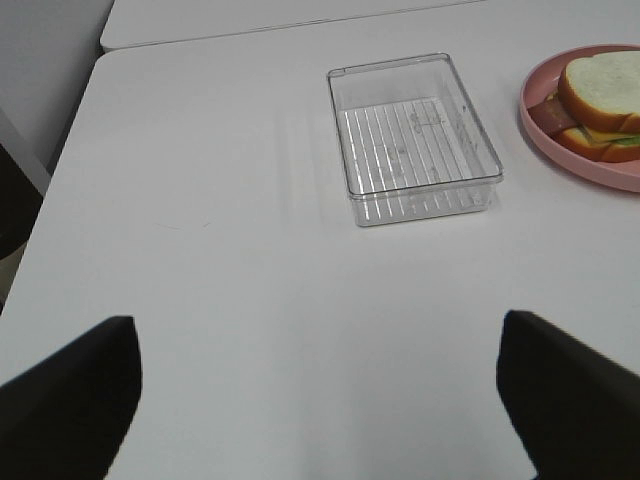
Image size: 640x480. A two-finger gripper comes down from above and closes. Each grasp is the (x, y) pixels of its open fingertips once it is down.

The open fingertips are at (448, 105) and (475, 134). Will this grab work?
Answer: No

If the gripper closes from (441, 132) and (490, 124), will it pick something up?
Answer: Yes

